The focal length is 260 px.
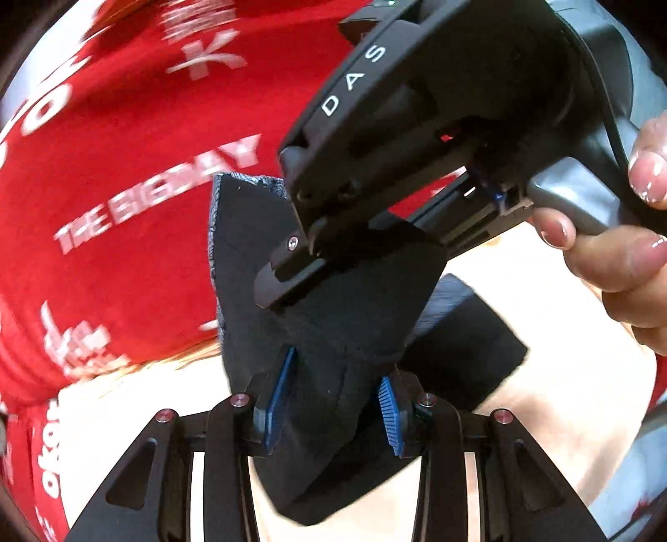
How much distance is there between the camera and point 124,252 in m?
0.235

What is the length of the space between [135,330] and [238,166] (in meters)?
0.275

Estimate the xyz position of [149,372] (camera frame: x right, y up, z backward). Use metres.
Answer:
(-0.329, -0.164, -0.347)

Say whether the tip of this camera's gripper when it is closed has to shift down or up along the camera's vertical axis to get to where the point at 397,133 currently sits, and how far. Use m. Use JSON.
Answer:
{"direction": "up", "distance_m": 0.065}

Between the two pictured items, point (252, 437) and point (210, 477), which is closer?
point (210, 477)

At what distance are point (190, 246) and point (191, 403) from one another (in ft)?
0.783

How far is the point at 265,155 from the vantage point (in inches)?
10.23

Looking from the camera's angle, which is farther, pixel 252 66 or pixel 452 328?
pixel 452 328

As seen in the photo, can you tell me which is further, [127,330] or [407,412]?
[127,330]

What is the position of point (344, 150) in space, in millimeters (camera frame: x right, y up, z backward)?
(2, 26, -46)

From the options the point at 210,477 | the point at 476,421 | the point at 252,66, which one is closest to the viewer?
the point at 210,477

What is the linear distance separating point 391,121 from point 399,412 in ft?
0.253

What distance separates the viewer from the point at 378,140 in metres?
0.046

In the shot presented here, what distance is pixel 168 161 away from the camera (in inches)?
8.51

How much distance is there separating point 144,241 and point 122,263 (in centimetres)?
4.6

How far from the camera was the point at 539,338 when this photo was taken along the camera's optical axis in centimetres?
28.4

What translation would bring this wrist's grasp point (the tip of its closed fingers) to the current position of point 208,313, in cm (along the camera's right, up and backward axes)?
(-17.7, -1.2, -19.6)

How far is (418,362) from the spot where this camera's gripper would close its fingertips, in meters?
0.166

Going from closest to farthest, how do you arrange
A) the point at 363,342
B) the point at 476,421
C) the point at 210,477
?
the point at 210,477 < the point at 476,421 < the point at 363,342

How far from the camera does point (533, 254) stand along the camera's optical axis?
389 millimetres

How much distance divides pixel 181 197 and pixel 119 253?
111 millimetres

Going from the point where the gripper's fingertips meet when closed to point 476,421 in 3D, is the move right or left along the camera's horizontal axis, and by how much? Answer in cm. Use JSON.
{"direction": "right", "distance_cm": 4.4}

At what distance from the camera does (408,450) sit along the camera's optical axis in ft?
0.199

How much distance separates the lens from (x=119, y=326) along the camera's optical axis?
0.269 metres

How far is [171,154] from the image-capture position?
0.213 metres

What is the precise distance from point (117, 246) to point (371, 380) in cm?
32.1

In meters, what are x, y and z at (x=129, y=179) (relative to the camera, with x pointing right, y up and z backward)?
(-0.233, 0.113, -0.203)
